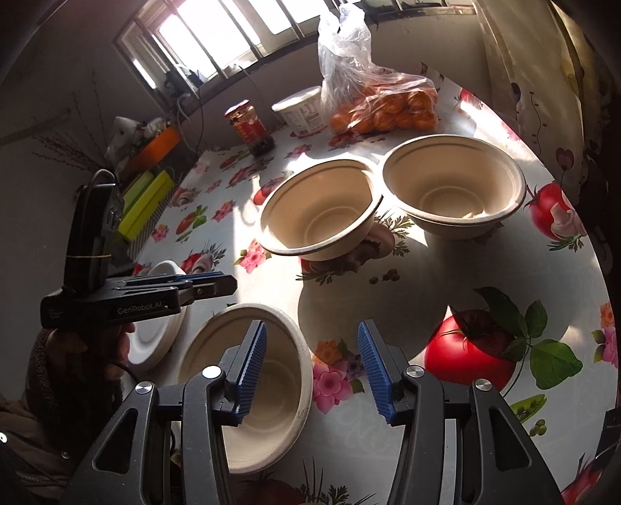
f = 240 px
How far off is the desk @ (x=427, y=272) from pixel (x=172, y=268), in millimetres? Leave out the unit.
330
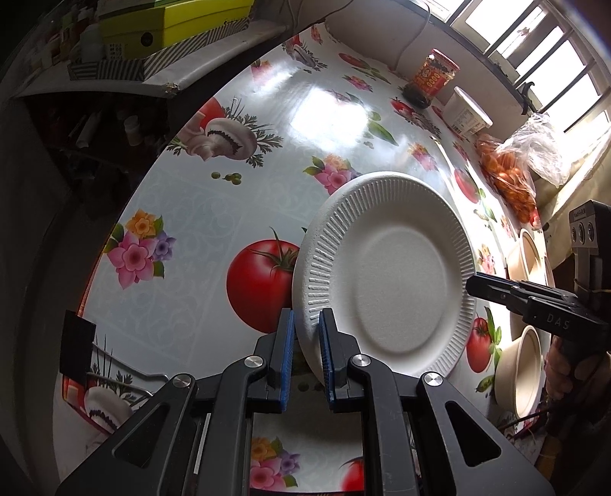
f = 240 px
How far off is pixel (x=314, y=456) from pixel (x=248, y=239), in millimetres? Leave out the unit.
169
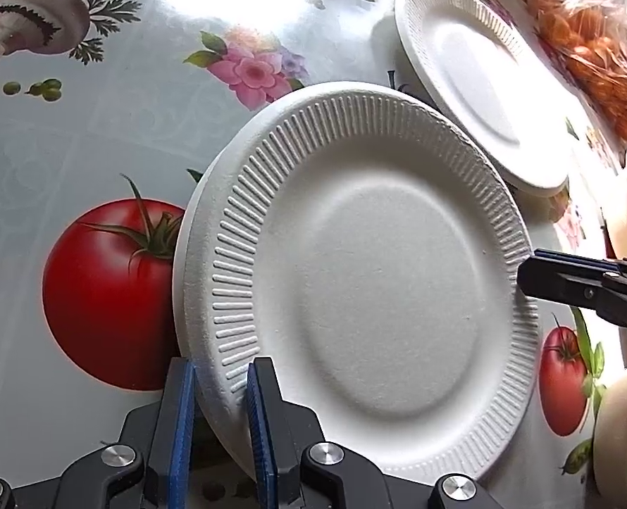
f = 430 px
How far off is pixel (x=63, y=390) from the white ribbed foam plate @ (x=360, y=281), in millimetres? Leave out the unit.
112
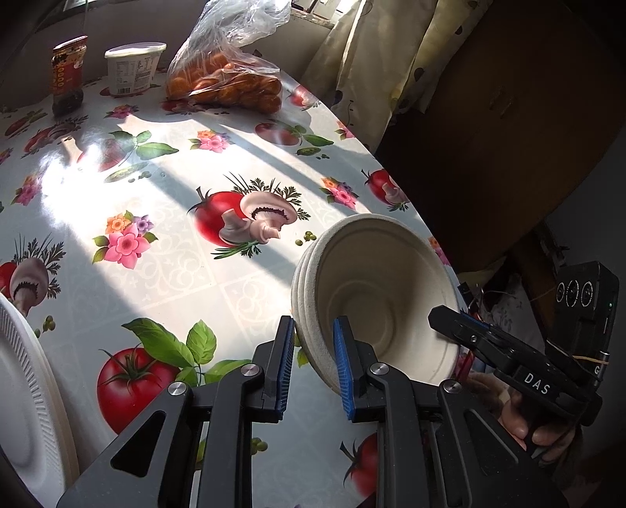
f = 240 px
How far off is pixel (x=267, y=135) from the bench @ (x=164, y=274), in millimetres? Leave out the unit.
250
